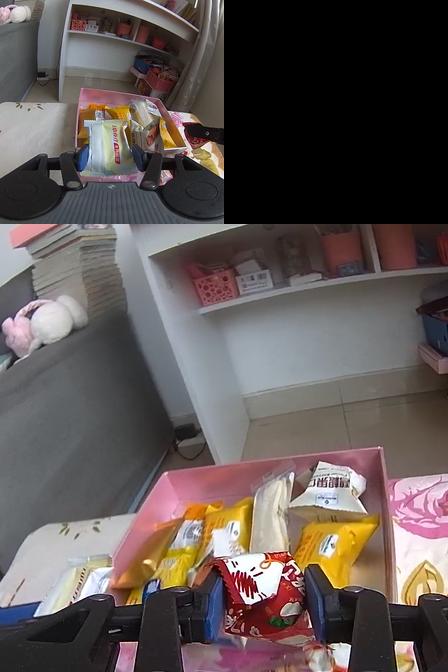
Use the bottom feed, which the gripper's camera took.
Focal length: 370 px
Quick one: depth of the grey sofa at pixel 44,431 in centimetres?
70.3

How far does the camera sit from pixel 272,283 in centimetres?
93.5

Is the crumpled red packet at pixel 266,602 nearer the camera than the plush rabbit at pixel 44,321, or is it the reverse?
crumpled red packet

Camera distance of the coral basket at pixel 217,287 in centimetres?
92.9

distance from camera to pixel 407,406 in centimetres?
108.6

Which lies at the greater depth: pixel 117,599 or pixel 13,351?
pixel 13,351

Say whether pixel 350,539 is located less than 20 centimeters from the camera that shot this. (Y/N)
N

